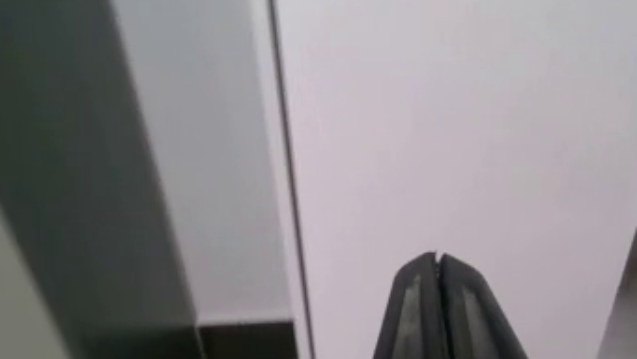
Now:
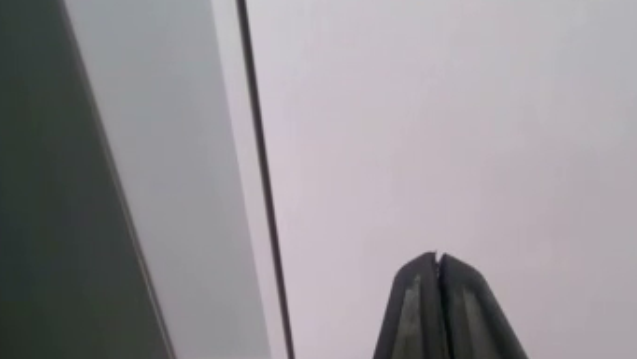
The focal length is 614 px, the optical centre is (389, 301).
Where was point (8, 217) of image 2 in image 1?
[65, 156]
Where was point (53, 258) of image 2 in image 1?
[97, 198]
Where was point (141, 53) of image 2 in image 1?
[169, 27]
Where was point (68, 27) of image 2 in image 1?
[107, 4]
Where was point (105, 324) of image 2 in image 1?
[137, 264]
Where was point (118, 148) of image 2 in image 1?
[147, 113]
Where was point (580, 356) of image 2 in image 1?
[540, 265]
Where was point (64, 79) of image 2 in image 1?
[105, 48]
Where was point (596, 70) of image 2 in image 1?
[535, 12]
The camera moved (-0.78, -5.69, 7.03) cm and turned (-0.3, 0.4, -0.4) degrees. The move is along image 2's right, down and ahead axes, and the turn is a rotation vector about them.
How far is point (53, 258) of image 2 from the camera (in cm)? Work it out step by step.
In image 1: (97, 198)
Lens distortion: small
Corrected for the turn = (97, 198) rotated by (0.3, -0.4, 0.4) degrees = (92, 192)
Shift in y = 192 - 258 = -66 px
Pixels from centre = 192 - 301 = -109 px
Depth = (focal length · move down - pixels from centre · move ahead) / shift = (614 · (-5.69) - (-109) · 7.03) / (-66) = (-3493.66 - (-766.27)) / (-66) = -2727.39 / (-66) = 41.3 cm
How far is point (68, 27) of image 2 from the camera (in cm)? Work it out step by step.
In image 1: (107, 4)
Lens distortion: small
Corrected for the turn = (107, 4) rotated by (0.3, -0.4, 0.4) degrees = (103, -3)
Shift in x = 103 - 68 = 35 px
Pixels from centre = 103 - 389 = -286 px
Depth = (focal length · move right - pixels from centre · move ahead) / shift = (614 · (-0.78) - (-286) · 7.03) / 35 = (-478.92 - (-2010.58)) / 35 = 1531.66 / 35 = 43.8 cm
